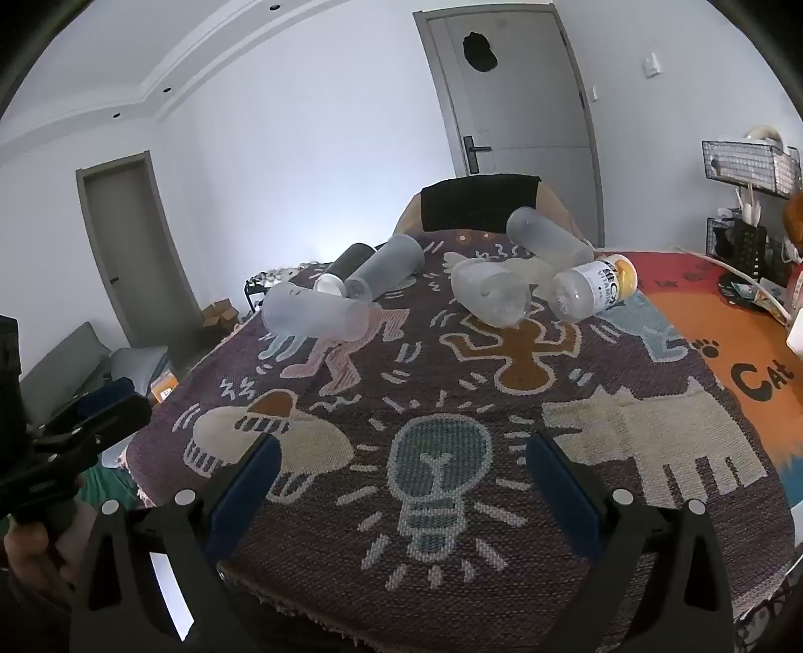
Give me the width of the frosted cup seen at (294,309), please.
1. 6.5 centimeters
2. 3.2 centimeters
1.
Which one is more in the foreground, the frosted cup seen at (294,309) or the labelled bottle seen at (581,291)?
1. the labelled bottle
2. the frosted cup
1.
